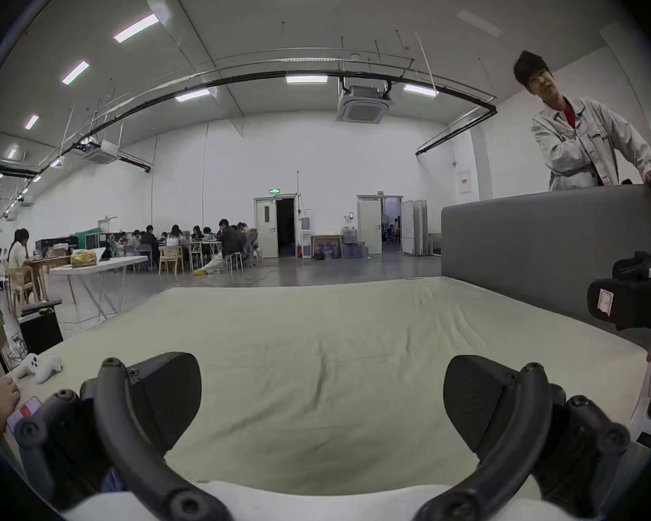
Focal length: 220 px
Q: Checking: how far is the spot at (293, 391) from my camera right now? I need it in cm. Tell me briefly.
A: The z-distance from the camera to the spot at (293, 391) is 41.2 cm.
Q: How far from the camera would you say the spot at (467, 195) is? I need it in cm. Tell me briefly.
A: The estimated depth of the spot at (467, 195) from the camera is 685.3 cm.
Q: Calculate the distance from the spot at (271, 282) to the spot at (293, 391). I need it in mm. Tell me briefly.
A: The spot at (271, 282) and the spot at (293, 391) are 3526 mm apart.
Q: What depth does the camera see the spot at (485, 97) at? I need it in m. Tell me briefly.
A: Seen from the camera, the spot at (485, 97) lies at a depth of 4.102 m.
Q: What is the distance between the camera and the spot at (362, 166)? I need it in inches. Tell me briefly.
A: The spot at (362, 166) has a depth from the camera of 282.0 in.
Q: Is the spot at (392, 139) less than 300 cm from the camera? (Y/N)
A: N
